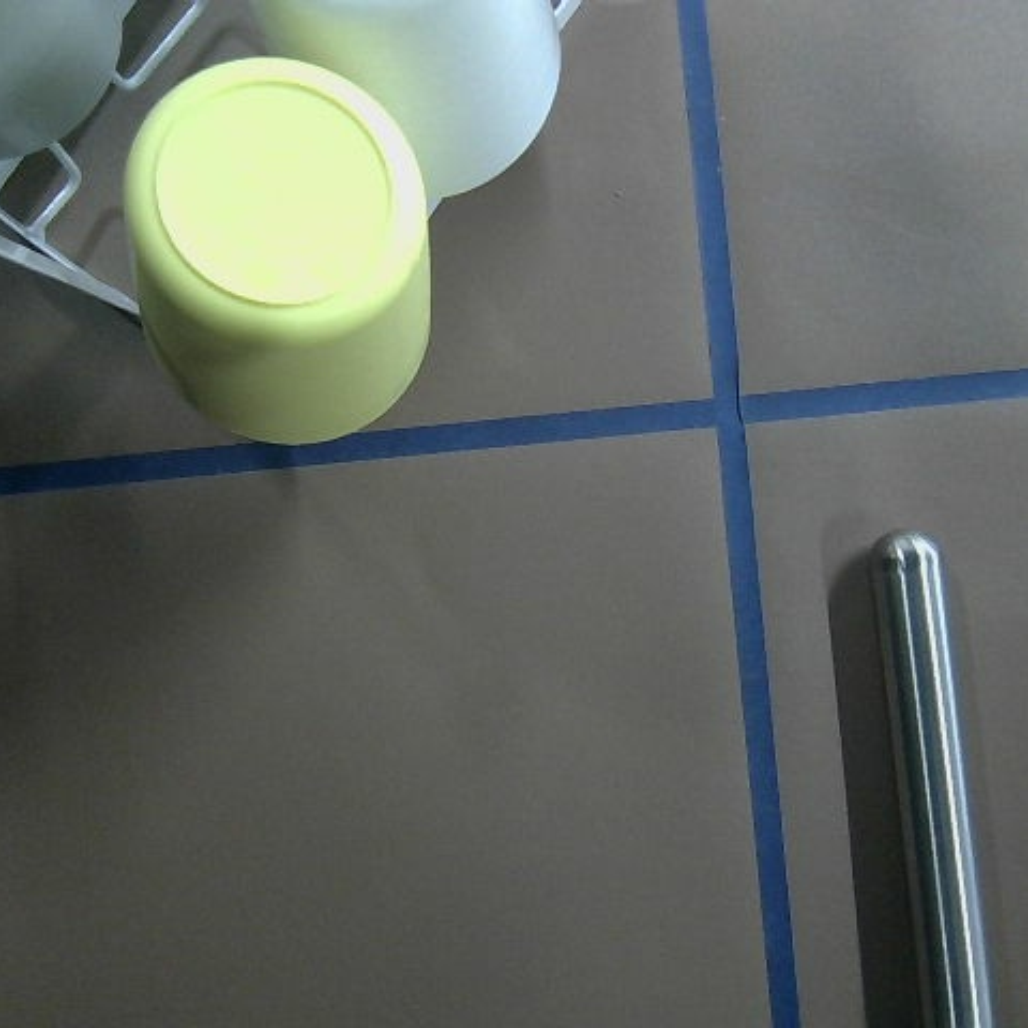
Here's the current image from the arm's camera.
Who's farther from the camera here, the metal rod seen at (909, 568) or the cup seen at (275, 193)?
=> the metal rod
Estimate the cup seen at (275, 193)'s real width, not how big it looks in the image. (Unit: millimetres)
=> about 55mm
